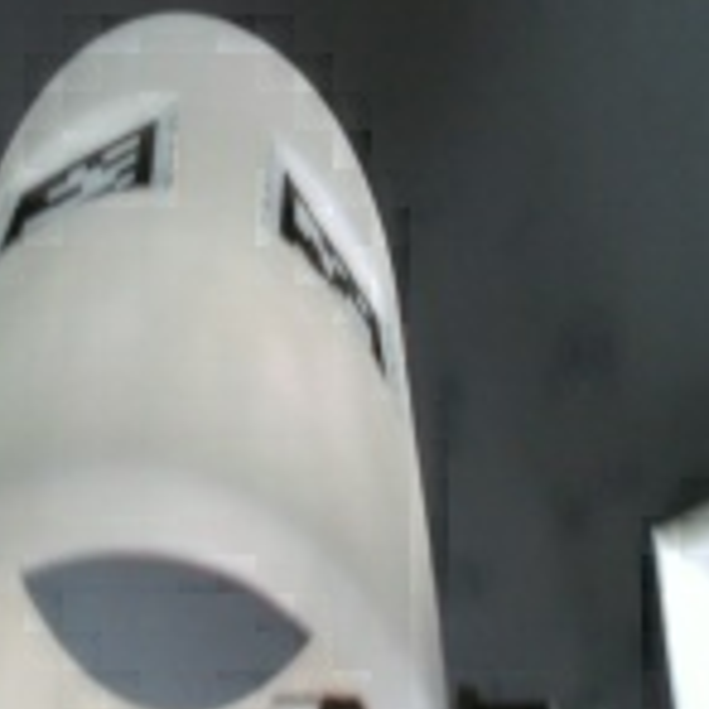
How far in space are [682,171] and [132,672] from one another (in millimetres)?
185

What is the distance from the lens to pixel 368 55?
21.2 cm

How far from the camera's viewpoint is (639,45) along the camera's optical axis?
21.2cm

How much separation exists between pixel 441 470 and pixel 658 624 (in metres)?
0.075

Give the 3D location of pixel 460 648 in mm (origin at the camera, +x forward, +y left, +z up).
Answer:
(239, -33, -52)

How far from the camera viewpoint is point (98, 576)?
235mm

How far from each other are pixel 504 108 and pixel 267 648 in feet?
0.383

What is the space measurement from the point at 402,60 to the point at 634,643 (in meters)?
0.126

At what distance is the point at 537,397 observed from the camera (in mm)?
227

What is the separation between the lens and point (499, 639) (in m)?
0.238

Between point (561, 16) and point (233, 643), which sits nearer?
point (561, 16)

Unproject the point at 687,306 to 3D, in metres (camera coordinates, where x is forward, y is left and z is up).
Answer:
(0.223, -0.098, 0.008)

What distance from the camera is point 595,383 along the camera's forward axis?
22.6cm

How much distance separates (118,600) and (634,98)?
17.4 cm

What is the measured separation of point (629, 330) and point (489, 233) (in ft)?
0.149

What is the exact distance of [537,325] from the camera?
224 millimetres

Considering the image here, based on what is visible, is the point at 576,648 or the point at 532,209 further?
the point at 576,648

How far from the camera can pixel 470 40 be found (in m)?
0.212

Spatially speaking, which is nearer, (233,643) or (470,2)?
(470,2)

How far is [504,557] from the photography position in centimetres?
23.4

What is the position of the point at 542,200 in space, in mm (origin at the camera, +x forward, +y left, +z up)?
(218, -54, 25)
